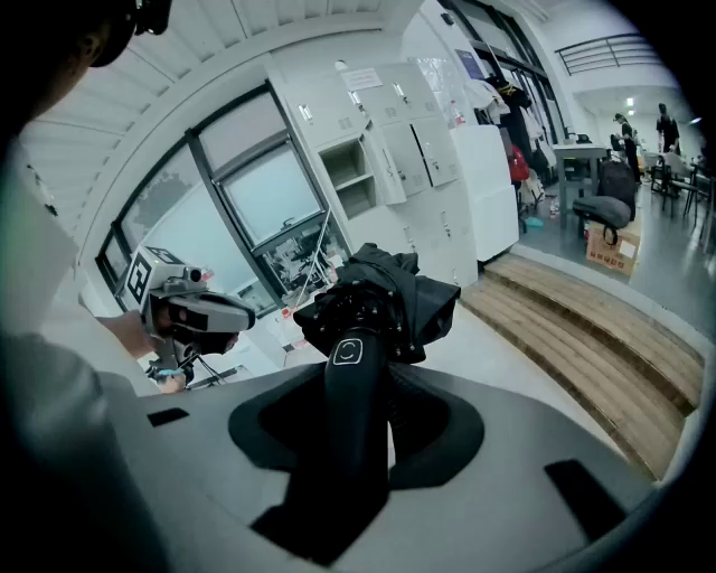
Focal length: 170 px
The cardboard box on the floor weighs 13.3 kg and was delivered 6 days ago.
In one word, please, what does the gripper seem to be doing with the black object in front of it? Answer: Holding
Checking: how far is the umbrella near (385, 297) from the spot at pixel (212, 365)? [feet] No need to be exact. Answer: 9 ft
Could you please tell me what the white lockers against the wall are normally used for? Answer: They are used for storing personal belongings.
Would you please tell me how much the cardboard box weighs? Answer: 13.3 kg
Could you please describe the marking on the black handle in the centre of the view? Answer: A white rounded square outline with a curved symbol inside
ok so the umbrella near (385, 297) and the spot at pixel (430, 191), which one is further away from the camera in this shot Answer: The spot at pixel (430, 191)
